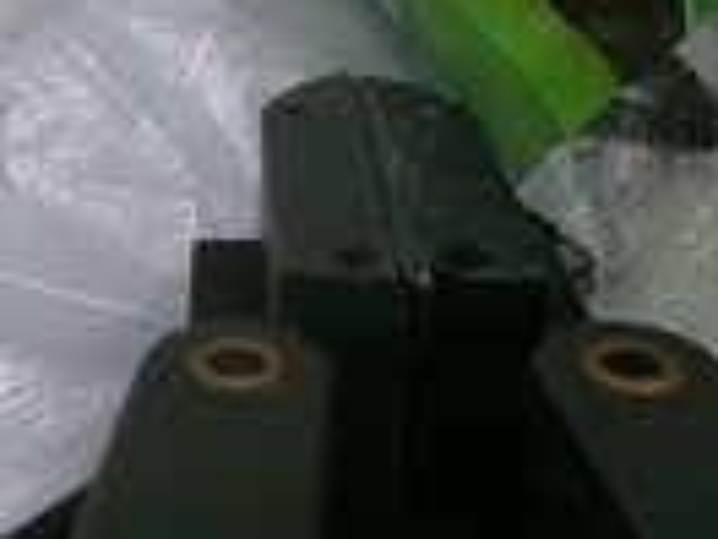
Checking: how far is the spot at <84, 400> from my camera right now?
10.7 centimeters
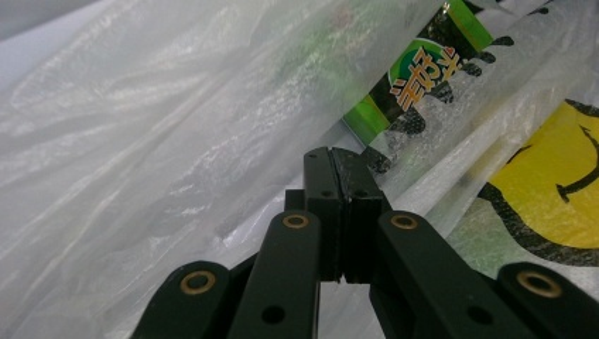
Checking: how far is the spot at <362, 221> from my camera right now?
7.7 centimeters
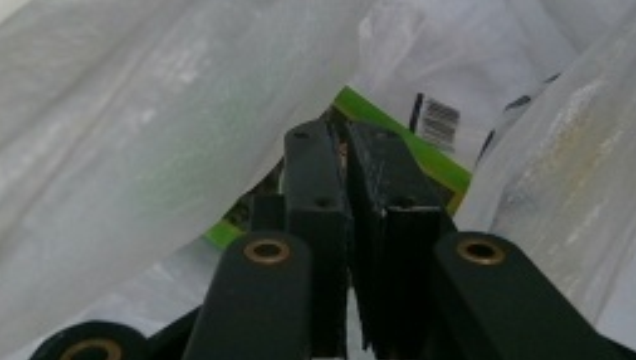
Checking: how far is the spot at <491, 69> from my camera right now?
33.2 centimeters
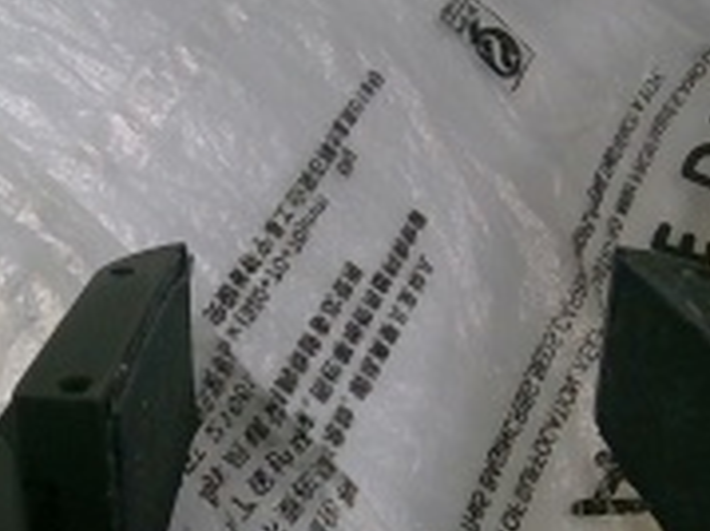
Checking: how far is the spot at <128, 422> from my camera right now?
7.1 centimeters
